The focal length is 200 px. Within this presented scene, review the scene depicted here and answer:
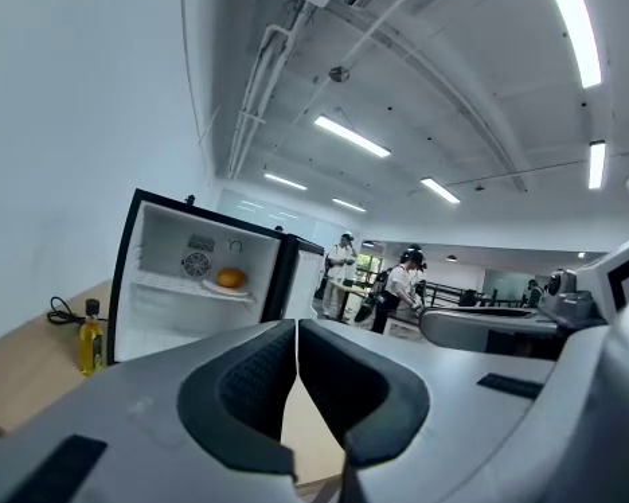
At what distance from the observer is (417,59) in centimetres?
142.3

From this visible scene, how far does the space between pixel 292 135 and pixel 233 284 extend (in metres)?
3.854

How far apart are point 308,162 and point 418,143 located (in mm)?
2614

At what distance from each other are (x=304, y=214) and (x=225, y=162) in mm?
2322

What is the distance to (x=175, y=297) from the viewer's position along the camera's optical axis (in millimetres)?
573

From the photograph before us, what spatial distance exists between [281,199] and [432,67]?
403.5 centimetres

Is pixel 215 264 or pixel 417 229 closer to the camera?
pixel 215 264

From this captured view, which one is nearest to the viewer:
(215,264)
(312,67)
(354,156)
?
(215,264)

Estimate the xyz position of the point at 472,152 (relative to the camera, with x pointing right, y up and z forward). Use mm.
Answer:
(2769, 1576, 2801)

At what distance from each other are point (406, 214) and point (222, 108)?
16.341ft

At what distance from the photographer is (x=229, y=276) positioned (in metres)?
0.596

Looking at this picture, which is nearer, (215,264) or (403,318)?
(215,264)

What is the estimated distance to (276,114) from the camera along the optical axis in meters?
3.038

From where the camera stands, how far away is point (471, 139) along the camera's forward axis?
249.9 cm

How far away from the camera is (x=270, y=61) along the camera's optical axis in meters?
1.263

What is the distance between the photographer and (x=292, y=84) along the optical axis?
7.396ft

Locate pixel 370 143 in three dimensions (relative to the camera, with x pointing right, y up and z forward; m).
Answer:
(0.747, 1.365, 2.346)

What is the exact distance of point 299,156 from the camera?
4.477 metres

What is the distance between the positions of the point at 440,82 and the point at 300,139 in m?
2.763

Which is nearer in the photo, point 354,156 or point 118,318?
point 118,318

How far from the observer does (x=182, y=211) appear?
39.4 centimetres

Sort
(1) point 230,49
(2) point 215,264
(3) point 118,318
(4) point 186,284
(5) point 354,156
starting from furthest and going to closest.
1. (5) point 354,156
2. (1) point 230,49
3. (2) point 215,264
4. (4) point 186,284
5. (3) point 118,318

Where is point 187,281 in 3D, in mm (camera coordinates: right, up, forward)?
(-377, -101, 543)
